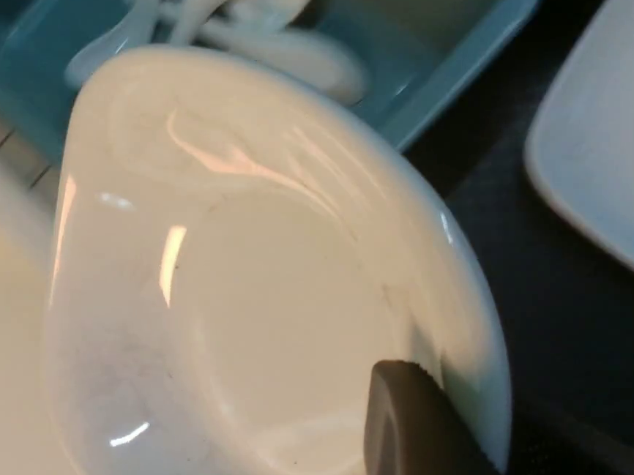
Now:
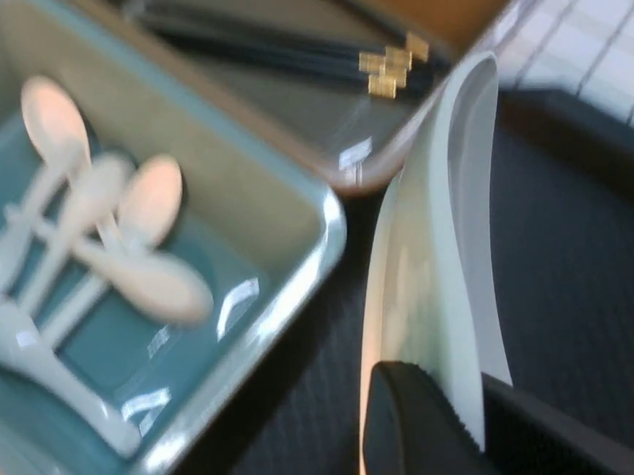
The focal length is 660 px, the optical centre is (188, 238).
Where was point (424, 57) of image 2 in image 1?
out of view
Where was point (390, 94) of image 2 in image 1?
out of view
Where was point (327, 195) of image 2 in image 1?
out of view
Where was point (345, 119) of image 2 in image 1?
out of view
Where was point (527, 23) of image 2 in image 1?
out of view
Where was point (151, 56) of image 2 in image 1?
out of view
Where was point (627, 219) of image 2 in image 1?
out of view
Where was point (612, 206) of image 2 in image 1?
out of view
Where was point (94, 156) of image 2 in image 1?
out of view
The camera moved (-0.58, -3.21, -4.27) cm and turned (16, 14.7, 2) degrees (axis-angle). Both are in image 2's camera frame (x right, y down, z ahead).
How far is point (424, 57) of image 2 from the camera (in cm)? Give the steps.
In image 1: out of view, so can't triangulate
Depth by eye ≈ 50.3 cm
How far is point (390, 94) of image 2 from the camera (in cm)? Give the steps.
In image 1: out of view, so can't triangulate
Depth by eye ≈ 49.7 cm
